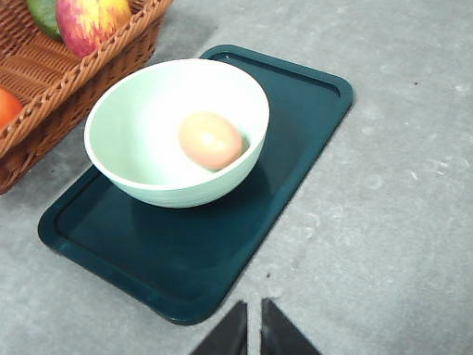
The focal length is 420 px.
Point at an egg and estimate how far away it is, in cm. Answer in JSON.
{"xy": [211, 141], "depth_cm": 31.4}
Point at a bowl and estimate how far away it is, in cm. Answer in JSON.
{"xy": [148, 131], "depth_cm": 35.0}
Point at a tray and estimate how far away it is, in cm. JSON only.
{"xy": [302, 113], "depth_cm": 38.0}
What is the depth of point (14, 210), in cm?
34.7
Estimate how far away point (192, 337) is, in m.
0.277
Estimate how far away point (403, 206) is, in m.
0.322
